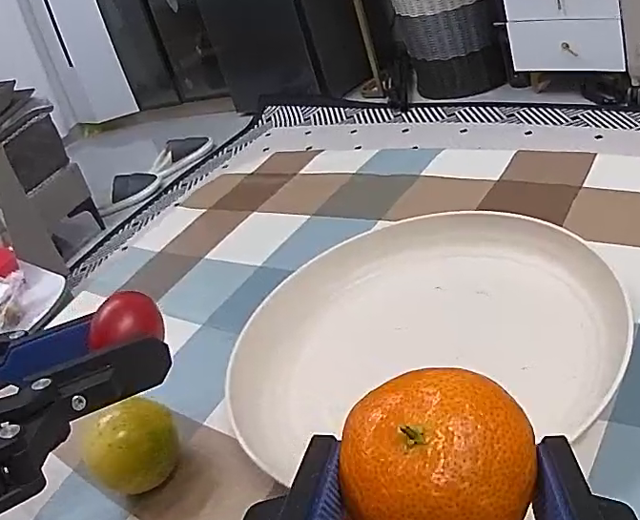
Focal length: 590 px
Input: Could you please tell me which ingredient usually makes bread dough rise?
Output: Yeast
Input: What's the distance to the dimpled orange mandarin located at [438, 478] from the camera position? Round it.
Output: 10 centimetres
Input: Guess how far pixel [527, 229] is from the lens. Round it.
Output: 34 centimetres
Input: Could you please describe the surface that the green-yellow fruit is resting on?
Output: It is resting on a checked cloth in brown, blue and white.
Input: Is distance camera to the round cream plate located at [459, 307] smaller than 20 centimetres? (Y/N)
Output: N
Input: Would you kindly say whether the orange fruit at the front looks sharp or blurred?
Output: It looks fairly sharp, with the texture of its skin clearly visible.
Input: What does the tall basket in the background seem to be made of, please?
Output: It seems to be made of a woven material, in grey and darker tones.
